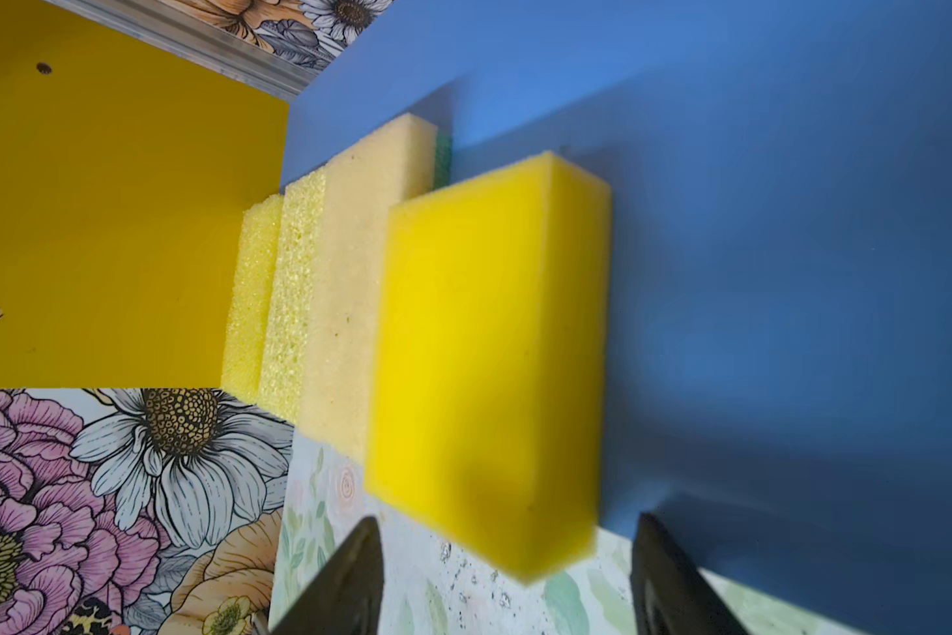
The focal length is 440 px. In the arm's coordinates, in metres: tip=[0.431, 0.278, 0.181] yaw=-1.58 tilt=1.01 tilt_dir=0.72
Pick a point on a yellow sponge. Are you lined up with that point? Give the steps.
Yellow sponge: pixel (490, 356)
Spot straight below the gripper: (501, 540)
Gap right in the image ≈ -0.001 m
Gap up in the image ≈ 0.036 m
Image right, in the arm's axes = (cos(yaw), sin(yaw)) = (cos(-1.58), sin(-1.58)) = (-0.009, -1.000)
Image up, in the arm's axes = (-sin(yaw), cos(yaw)) = (1.000, -0.009)
Move = gap right · image right + gap up · image up = -0.001 · (-0.009, -1.000) + 0.036 · (1.000, -0.009) = (0.036, 0.001) m
New position = tip + move = (0.431, 0.278) + (0.036, 0.001) = (0.467, 0.279) m
Distance to move = √(0.036² + 0.001²) = 0.036 m
Lined up (within 0.02 m)? 0.036 ≥ 0.02, so no
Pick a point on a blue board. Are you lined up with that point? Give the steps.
Blue board: pixel (838, 68)
Spot straight below the gripper: (501, 540)
Gap right in the image ≈ 0.066 m
Gap up in the image ≈ 0.084 m
Image right, in the arm's axes = (cos(yaw), sin(yaw)) = (cos(-1.58), sin(-1.58)) = (-0.009, -1.000)
Image up, in the arm's axes = (-sin(yaw), cos(yaw)) = (1.000, -0.009)
Move = gap right · image right + gap up · image up = 0.066 · (-0.009, -1.000) + 0.084 · (1.000, -0.009) = (0.083, -0.067) m
New position = tip + move = (0.431, 0.278) + (0.083, -0.067) = (0.514, 0.211) m
Distance to move = √(0.083² + (-0.067)²) = 0.107 m
Lined up (within 0.02 m)? 0.107 ≥ 0.02, so no
